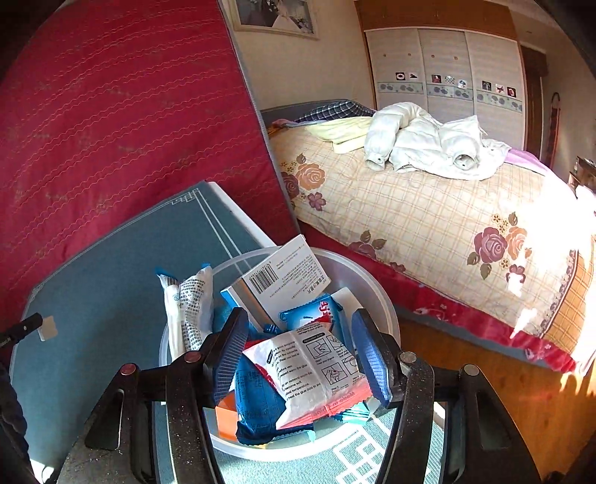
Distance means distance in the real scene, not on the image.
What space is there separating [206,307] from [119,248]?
1.382 ft

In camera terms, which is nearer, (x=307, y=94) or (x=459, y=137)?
(x=459, y=137)

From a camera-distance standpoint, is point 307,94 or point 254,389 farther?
point 307,94

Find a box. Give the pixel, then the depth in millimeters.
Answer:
[287, 275], 219 millimeters

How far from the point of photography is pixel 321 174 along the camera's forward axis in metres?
0.94

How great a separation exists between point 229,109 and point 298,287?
0.76 metres

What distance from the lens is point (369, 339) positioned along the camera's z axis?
3.47 inches

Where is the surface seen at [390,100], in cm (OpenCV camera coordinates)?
(137.9, -228.7, 269.3)

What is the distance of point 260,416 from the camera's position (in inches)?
4.30

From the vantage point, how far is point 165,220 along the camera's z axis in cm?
48.8

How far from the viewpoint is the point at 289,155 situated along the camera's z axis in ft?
3.30

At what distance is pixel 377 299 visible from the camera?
0.21 m

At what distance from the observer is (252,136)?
757 millimetres

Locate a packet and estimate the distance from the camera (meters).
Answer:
[190,309], 0.182 meters

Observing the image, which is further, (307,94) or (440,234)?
(307,94)

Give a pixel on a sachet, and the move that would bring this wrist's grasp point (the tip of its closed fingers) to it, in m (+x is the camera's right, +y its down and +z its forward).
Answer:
(316, 372), offset (0.009, 0.031, -0.013)

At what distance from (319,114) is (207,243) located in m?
1.07

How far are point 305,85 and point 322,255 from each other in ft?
7.60

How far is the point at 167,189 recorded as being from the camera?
63.7cm

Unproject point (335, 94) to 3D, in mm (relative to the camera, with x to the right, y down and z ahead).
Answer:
(429, -1841, 2190)
